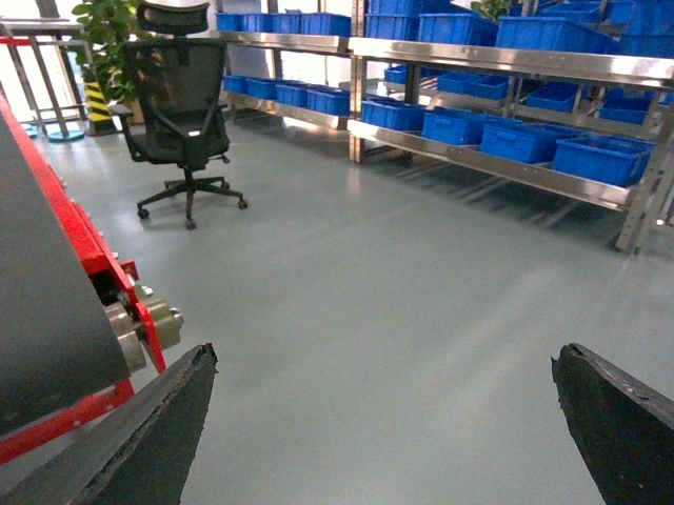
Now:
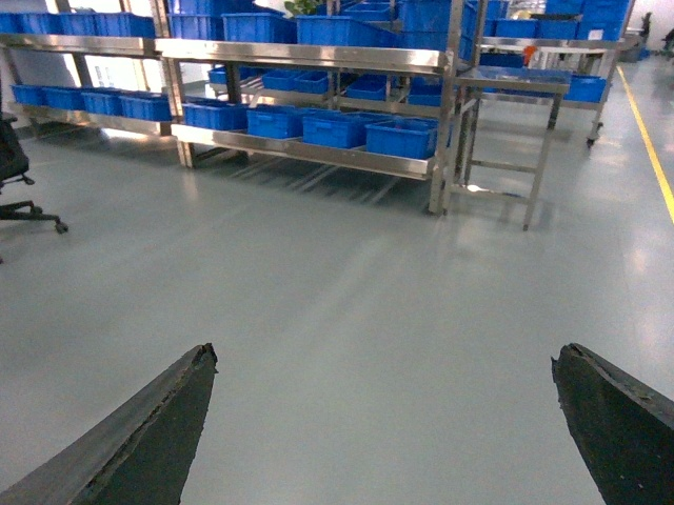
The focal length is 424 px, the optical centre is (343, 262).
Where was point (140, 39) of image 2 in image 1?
[336, 37]
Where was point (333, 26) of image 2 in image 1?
[541, 29]
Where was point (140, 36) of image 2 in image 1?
[337, 34]
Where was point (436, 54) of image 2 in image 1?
[671, 63]
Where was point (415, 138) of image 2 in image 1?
[618, 161]
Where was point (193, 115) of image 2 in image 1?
[371, 112]
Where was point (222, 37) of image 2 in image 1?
[416, 37]
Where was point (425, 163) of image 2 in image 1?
[626, 192]
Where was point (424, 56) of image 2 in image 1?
[655, 66]
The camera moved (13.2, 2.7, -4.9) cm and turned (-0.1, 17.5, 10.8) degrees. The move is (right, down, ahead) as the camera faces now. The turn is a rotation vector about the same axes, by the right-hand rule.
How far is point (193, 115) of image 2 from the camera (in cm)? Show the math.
In image 1: (371, 112)
Lens distortion: small
Without the rotation = (371, 112) rotated by (0.1, -17.5, -10.8) degrees = (210, 115)
Parallax in x = 210 - 193 = 17 px
Pixels from centre = 210 - 343 = -133 px
Depth = (focal length * move right - pixels from centre * move ahead) / parallax = (424 * 13.2 - (-133) * (-4.9)) / 17 = (5596.8 - 651.7) / 17 = 4945.1 / 17 = 290.9 cm
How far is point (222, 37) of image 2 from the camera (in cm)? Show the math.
In image 1: (416, 37)
Lens distortion: small
Without the rotation = (416, 37) rotated by (0.1, -17.5, -10.8) degrees = (242, 36)
Parallax in x = 242 - 222 = 20 px
Pixels from centre = 242 - 343 = -101 px
Depth = (focal length * move right - pixels from centre * move ahead) / parallax = (424 * 13.2 - (-101) * (-4.9)) / 20 = (5596.8 - 494.9) / 20 = 5101.9 / 20 = 255.1 cm
